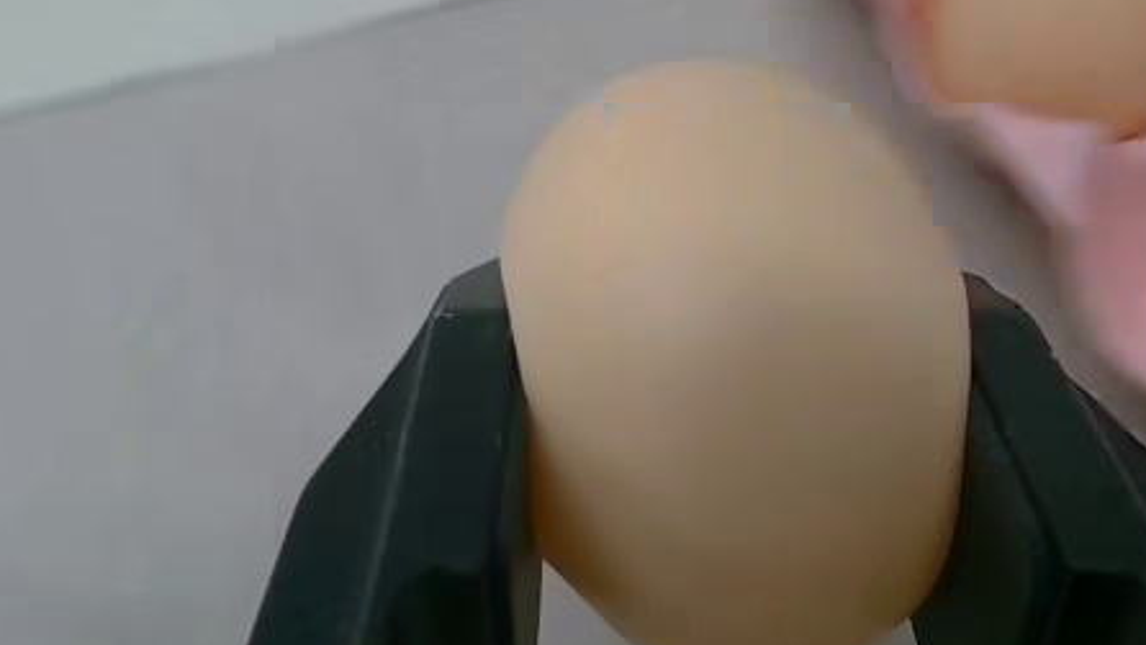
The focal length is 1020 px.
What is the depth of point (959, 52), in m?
0.15
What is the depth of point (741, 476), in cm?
6.8
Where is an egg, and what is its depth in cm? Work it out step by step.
Pixel: (738, 304)
Opposite edges: (529, 397), (967, 343)
Apparent size = sqrt((967 - 529)^2 + (397 - 343)^2) = 441 px
Real size ≈ 3.2 cm
Depth = focal length * real size / apparent size = 1020 * 3.2 / 441 = 7.4 cm
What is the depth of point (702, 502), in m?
0.07
